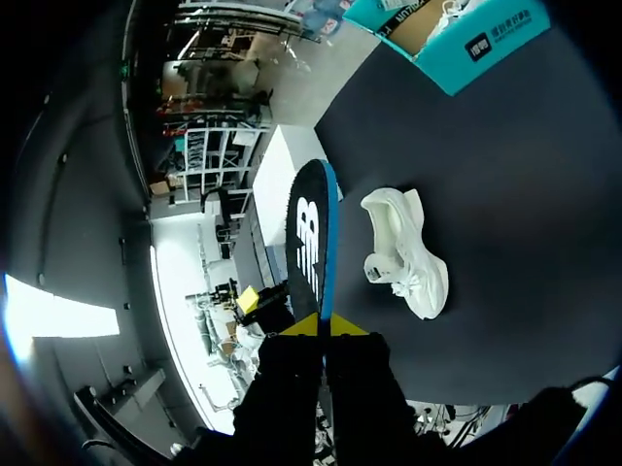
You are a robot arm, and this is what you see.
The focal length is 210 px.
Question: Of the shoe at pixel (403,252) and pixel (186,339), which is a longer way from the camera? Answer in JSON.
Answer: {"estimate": "pixel (186,339)"}

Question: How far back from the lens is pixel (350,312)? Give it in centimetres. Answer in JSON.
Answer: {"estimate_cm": 64.9}

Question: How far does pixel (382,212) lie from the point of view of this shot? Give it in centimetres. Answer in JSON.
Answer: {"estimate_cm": 42.0}

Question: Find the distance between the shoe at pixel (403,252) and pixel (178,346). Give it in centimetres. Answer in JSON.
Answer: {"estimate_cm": 506.7}

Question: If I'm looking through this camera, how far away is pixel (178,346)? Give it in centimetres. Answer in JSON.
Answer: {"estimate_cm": 322.3}

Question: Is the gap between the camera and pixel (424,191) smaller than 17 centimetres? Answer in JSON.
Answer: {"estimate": false}

